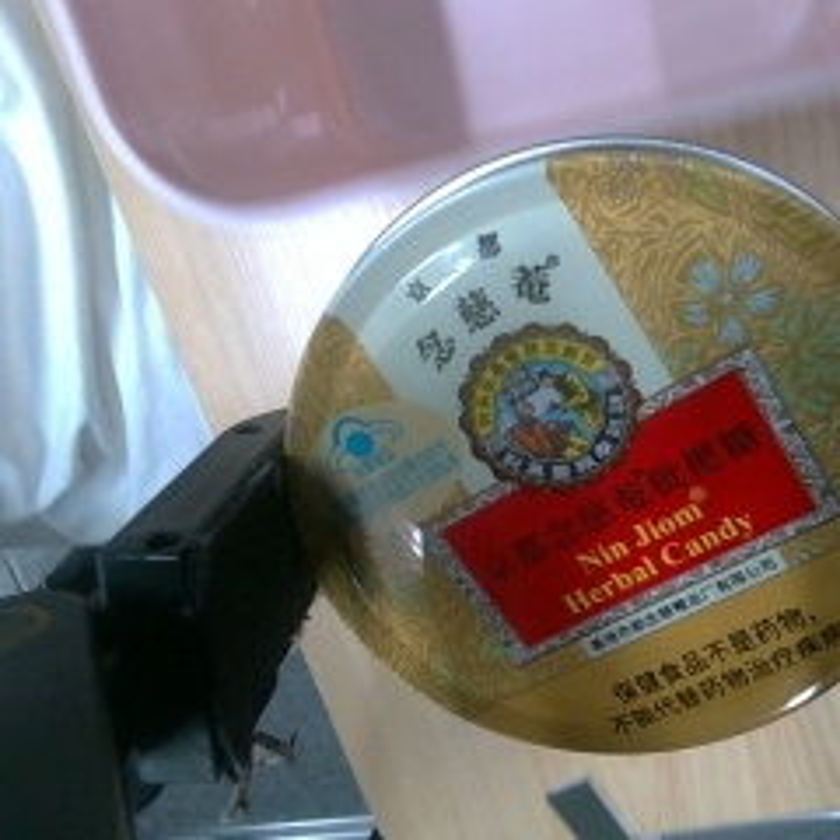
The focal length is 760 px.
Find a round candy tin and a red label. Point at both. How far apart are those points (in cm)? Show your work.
Round candy tin: pixel (624, 442), depth: about 7.7 cm
Red label: pixel (565, 551), depth: about 8.1 cm
Difference across the image: about 1.3 cm
Depth difference = 8.1 - 7.7 = 0.4 cm
Distance = sqrt(difference across the image^2 + depth difference^2) = sqrt(1.3^2 + 0.4^2) = 1.4 cm
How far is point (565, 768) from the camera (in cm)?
33.0
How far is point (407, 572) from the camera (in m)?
0.084
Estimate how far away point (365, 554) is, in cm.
8.5
